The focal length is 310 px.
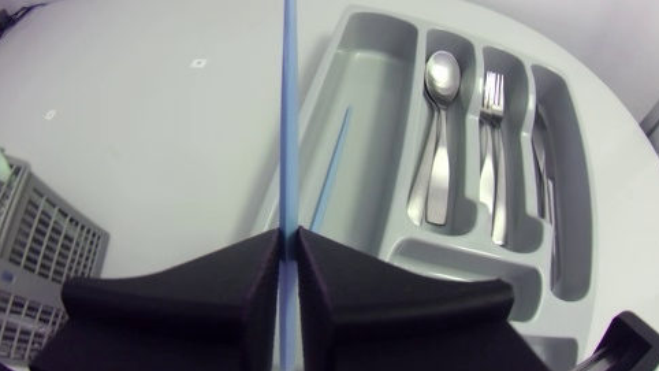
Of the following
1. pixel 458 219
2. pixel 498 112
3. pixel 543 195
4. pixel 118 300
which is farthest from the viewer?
pixel 498 112

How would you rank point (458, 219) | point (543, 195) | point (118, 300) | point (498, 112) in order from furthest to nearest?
point (498, 112) > point (543, 195) > point (458, 219) > point (118, 300)

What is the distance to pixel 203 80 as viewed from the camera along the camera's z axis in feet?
1.050

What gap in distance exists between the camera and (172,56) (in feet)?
1.118

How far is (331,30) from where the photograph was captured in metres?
0.369

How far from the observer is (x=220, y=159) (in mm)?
272

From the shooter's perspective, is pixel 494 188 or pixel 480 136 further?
pixel 480 136

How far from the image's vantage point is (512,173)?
0.880 feet

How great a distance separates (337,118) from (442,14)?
11.18 inches

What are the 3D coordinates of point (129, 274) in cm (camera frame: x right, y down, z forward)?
(-16.4, 8.0, 21.5)

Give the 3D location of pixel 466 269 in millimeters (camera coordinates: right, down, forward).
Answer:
(104, 64, 214)

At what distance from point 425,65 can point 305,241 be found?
0.955ft

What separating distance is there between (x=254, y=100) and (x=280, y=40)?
0.108 m

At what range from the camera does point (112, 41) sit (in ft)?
1.189

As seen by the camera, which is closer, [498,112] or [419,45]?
[419,45]

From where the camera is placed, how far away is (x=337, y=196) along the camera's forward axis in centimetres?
25.9

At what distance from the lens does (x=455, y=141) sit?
28.3 cm

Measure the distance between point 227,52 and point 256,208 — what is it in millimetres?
214

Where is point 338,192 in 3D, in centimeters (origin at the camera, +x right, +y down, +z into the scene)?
(0.8, 0.6, 26.1)

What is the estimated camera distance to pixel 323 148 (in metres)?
0.279

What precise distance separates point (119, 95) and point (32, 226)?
232 millimetres

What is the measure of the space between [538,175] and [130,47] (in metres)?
0.550

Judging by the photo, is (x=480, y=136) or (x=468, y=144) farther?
(x=480, y=136)
